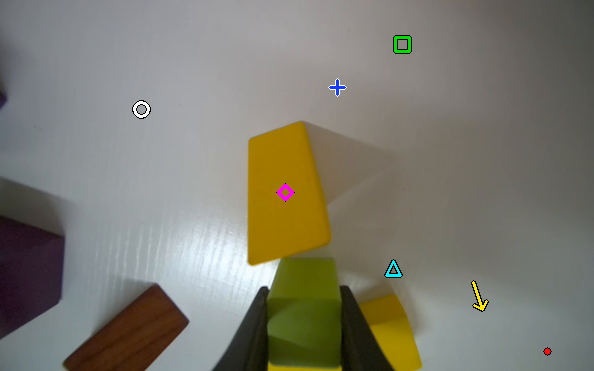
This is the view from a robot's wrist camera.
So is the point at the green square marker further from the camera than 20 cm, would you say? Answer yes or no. No
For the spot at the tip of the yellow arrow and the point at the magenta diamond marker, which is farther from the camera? spot at the tip of the yellow arrow
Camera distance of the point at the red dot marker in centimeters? 11.8
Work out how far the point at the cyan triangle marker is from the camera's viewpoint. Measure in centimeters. 11.3
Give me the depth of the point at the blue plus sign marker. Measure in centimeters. 9.9
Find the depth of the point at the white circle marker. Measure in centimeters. 10.2
